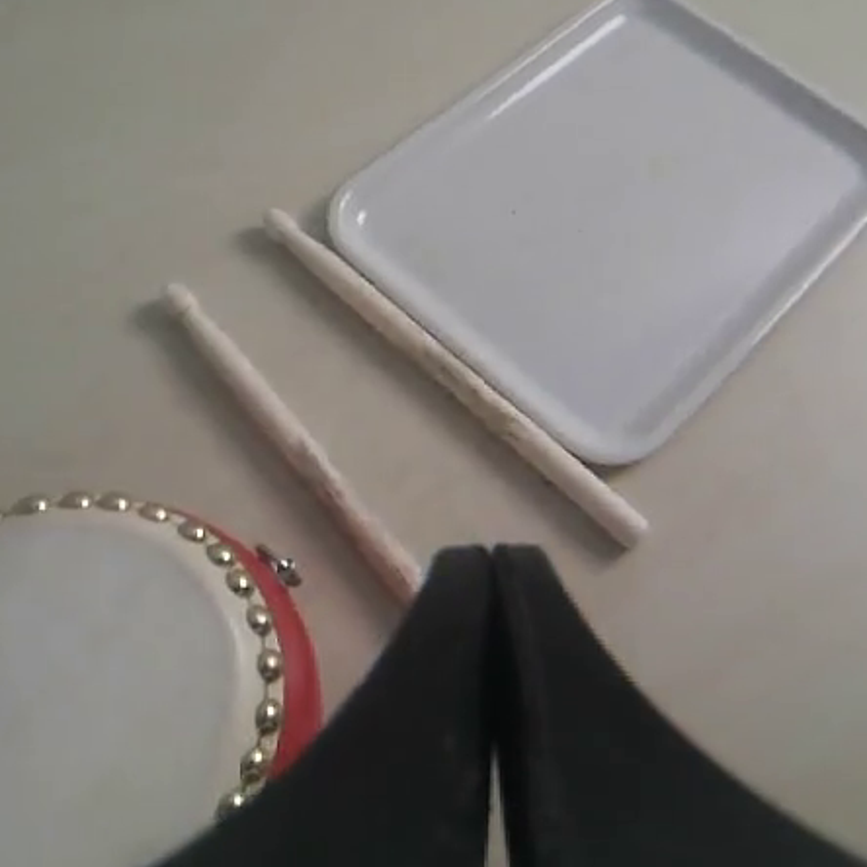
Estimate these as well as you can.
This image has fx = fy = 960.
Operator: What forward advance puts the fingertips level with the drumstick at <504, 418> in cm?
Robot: 27.9cm
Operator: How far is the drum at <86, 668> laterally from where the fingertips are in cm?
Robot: 10.6cm to the left
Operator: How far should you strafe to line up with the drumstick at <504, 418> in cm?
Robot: 0.9cm to the right
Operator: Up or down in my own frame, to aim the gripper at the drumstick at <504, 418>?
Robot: Down
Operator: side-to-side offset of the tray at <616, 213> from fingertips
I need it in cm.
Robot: 6.6cm to the right
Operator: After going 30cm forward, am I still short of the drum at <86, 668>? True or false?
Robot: False
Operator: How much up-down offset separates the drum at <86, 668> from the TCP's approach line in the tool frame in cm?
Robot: 9.5cm down
